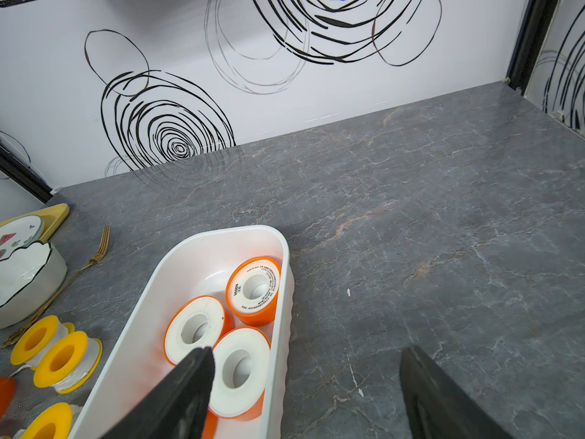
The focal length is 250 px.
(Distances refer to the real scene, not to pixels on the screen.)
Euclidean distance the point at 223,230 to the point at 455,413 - 28.0 cm.
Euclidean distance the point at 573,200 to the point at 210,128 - 64.6 cm.
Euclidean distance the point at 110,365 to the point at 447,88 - 67.3 cm.
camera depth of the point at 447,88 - 49.7 cm.
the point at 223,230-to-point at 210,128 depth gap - 29.5 cm.
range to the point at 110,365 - 23.0 cm.
